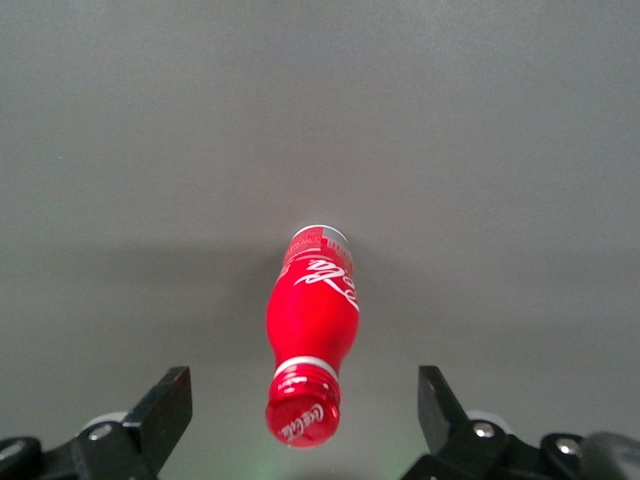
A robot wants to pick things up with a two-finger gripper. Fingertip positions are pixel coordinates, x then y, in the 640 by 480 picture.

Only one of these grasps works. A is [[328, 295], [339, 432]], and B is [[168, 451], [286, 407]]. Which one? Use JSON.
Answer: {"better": "A", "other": "finger_hits_object"}

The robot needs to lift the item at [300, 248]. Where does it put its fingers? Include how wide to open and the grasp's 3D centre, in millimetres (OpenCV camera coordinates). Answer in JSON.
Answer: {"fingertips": [[249, 347], [363, 351]], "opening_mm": 50, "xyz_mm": [-8, 48, 168]}

